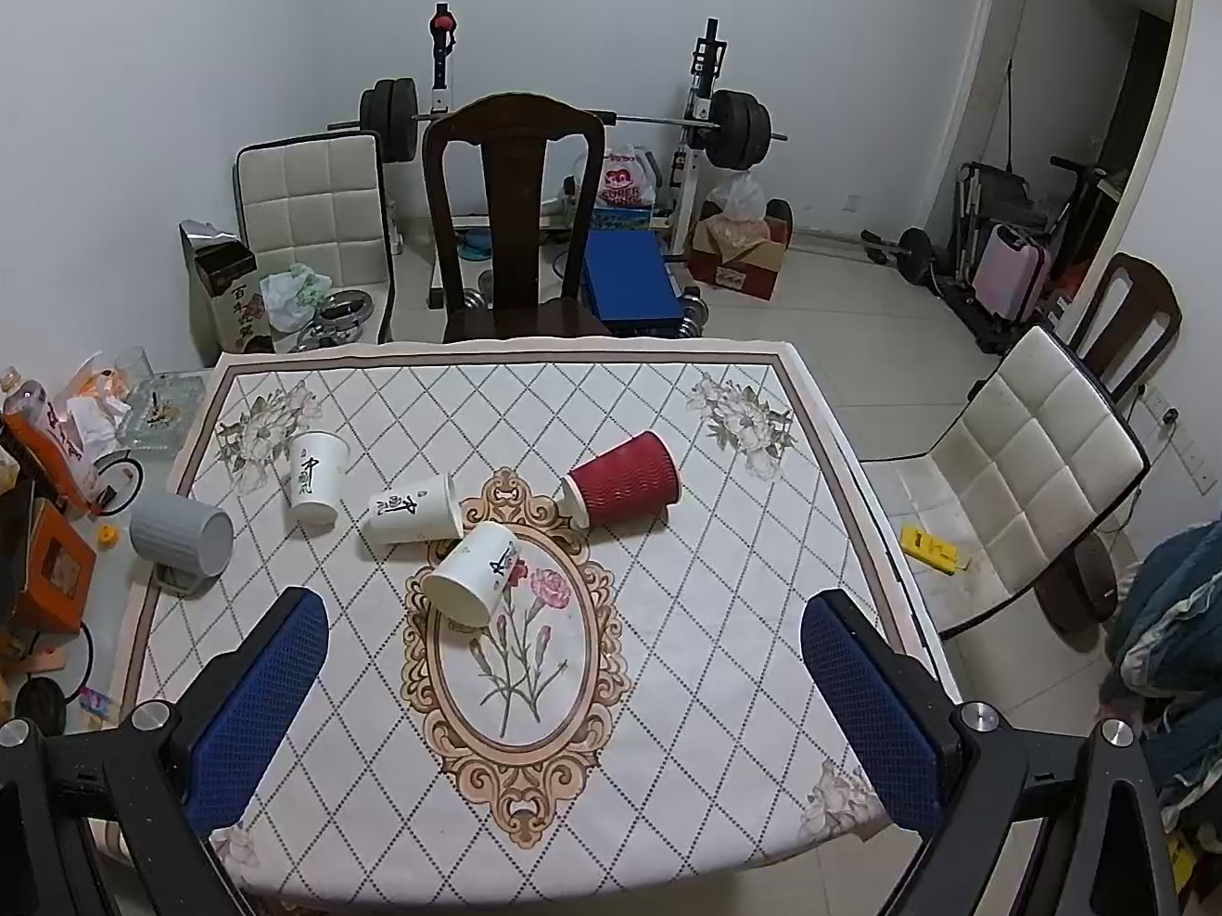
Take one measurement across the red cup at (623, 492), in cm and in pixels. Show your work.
Actual size: about 7.7 cm
Endpoints: (603, 454), (636, 518)
Size in the image = sqrt((636 - 603)^2 + (518 - 454)^2) = 72 px
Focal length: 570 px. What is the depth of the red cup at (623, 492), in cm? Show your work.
Distance = focal length * actual size / size in the image = 570 * 7.7 / 72 = 61.0 cm
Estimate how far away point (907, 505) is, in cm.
104.0
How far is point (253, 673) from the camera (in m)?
0.085
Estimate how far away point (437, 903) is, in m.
0.350
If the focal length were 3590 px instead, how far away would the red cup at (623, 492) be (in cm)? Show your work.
Distance = focal length * actual size / size in the image = 3590 * 7.7 / 72 = 383.9 cm
